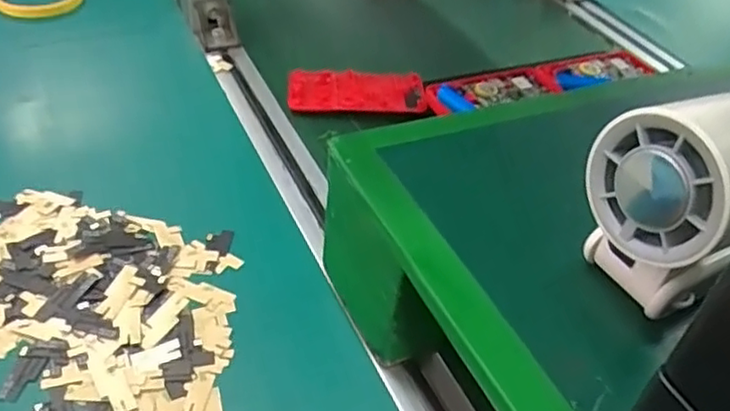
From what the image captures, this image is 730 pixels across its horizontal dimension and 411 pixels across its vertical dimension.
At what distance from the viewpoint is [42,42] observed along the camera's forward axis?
2.259 feet

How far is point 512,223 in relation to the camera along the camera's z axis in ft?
1.40

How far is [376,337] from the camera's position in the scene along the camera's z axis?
0.38 m

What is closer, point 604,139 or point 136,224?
point 604,139

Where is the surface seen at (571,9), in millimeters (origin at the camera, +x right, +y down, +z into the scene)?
(245, -233, 774)

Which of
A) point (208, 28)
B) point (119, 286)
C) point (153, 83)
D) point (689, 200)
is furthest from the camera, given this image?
point (153, 83)

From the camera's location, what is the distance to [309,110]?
0.56 metres

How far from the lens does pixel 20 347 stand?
0.37 m

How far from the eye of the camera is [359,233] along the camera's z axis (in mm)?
369

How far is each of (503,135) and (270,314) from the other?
1.061ft

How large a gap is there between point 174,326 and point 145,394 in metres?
0.04

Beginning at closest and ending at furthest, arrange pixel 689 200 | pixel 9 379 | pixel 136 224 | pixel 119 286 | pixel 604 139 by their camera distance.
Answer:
1. pixel 689 200
2. pixel 604 139
3. pixel 9 379
4. pixel 119 286
5. pixel 136 224

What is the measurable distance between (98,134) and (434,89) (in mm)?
461

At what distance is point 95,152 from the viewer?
2.722 feet

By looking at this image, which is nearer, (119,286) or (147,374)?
(147,374)

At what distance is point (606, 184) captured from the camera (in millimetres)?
268

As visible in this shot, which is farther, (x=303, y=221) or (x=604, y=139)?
(x=303, y=221)

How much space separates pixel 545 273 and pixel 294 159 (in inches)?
8.27

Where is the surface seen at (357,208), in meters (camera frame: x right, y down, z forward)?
(-0.004, 0.001, 0.360)

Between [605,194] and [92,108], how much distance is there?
2.208 feet

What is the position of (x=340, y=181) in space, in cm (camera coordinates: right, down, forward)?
(-1.4, -1.3, 36.5)

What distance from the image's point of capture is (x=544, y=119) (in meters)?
0.40

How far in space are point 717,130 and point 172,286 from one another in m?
0.32
